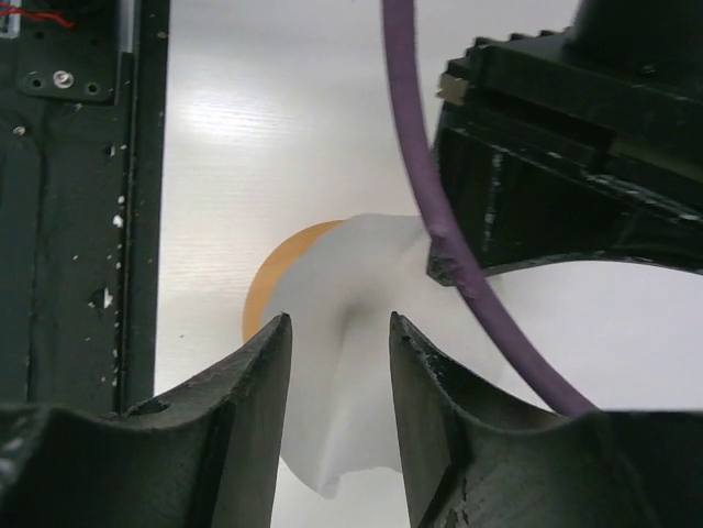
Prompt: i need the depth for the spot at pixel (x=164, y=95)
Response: The spot at pixel (x=164, y=95) sits about 37.1 centimetres away.

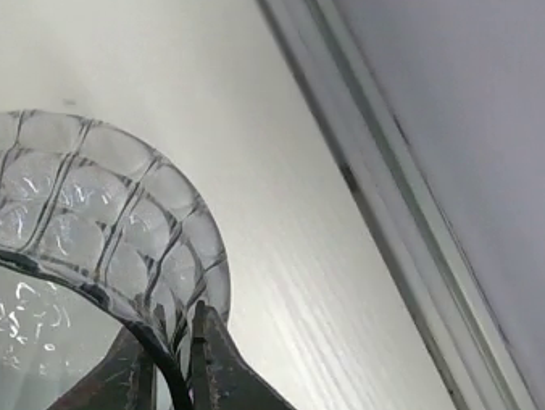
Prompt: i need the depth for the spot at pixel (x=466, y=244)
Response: The spot at pixel (x=466, y=244) sits about 38.6 centimetres away.

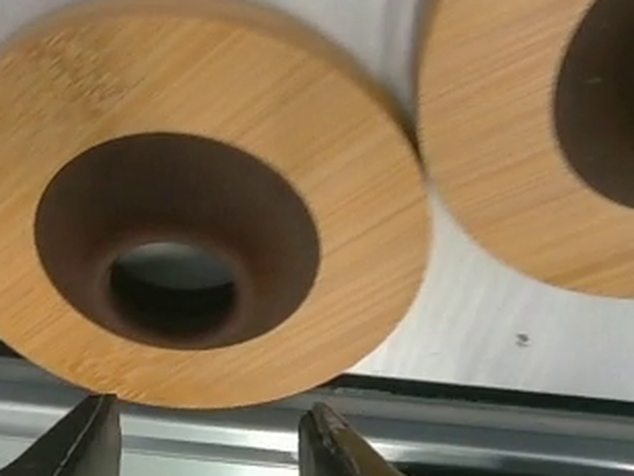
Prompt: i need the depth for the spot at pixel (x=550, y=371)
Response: The spot at pixel (x=550, y=371) sits about 23.9 centimetres away.

